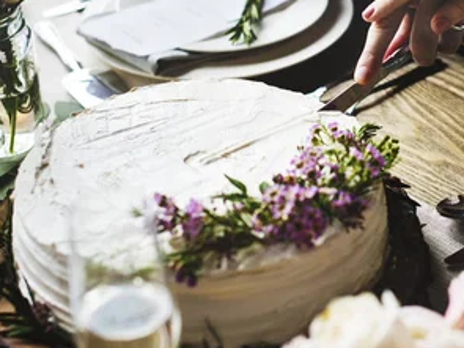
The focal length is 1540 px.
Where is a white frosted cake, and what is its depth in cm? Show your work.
Location: (189, 172)
Edges: (25, 162), (384, 257)
Span in pixels = √((384 - 25)² + (257 - 162)²) = 371 px
Real span ≈ 26.5 cm
Distance = focal length · real span / span in pixels = 1540 · 26.5 / 371 = 110.0 cm
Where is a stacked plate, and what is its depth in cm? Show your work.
Location: (219, 54)
Edges: (87, 10), (342, 35)
Span in pixels = √((342 - 87)² + (35 - 10)²) = 256 px
Real span ≈ 24.1 cm
Distance = focal length · real span / span in pixels = 1540 · 24.1 / 256 = 145.0 cm
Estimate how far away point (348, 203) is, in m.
1.071
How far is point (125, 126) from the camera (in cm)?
116.9
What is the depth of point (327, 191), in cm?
107.9
